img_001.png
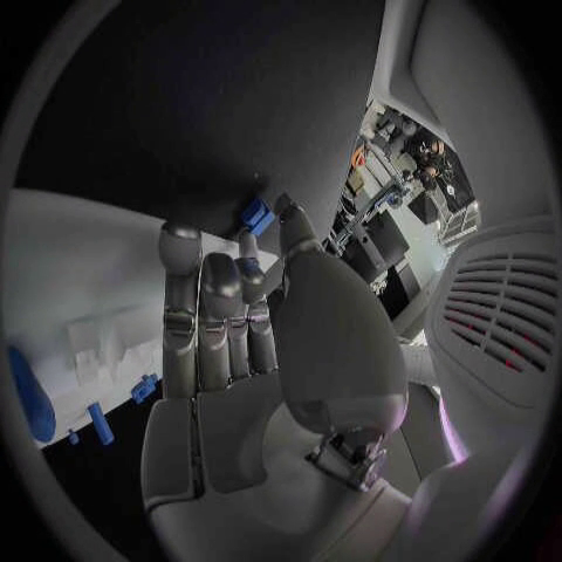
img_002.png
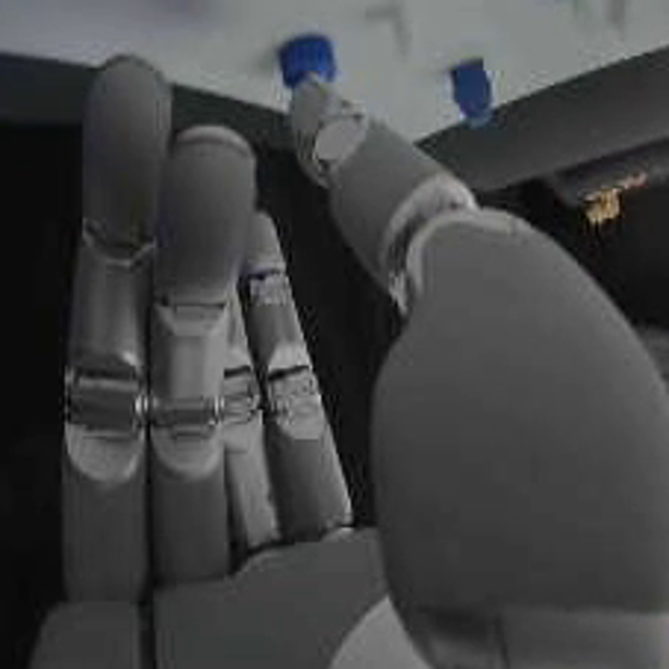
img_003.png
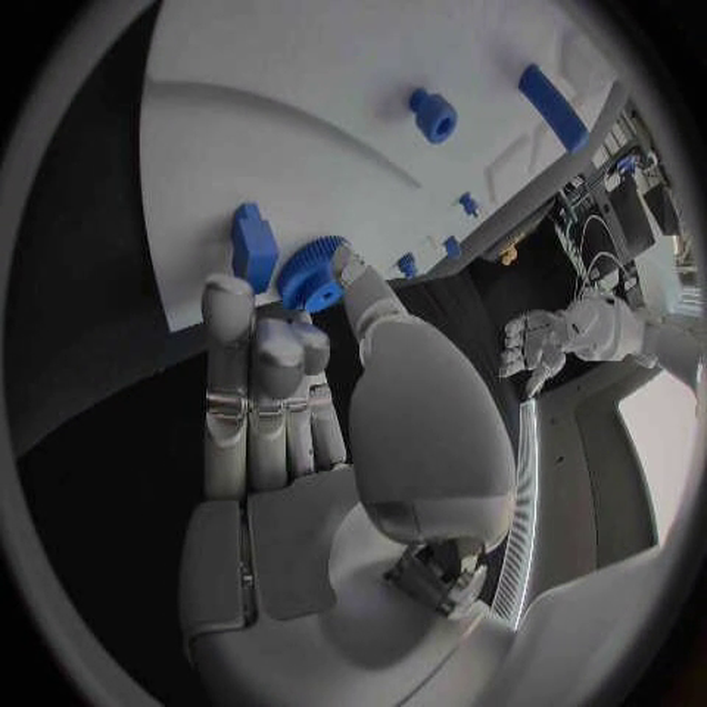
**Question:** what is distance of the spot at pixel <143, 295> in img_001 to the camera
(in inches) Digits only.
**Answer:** 3

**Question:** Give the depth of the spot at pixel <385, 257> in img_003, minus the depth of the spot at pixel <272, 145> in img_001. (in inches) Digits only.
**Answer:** 5

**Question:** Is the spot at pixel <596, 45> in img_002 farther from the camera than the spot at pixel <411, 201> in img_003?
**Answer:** Yes.

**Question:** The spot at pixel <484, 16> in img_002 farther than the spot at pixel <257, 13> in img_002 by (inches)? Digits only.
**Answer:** 1

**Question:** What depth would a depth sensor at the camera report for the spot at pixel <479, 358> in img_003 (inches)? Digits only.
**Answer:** 60

